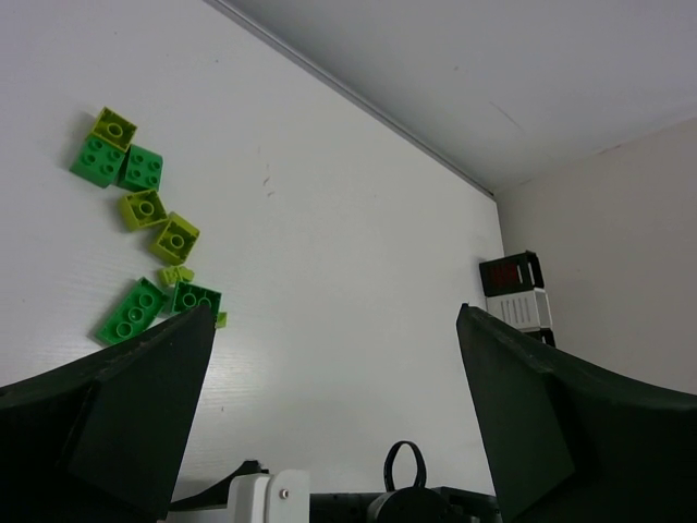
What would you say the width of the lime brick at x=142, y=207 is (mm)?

I'd put it at 36 mm.

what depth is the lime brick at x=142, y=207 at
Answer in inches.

15.7 in or so.

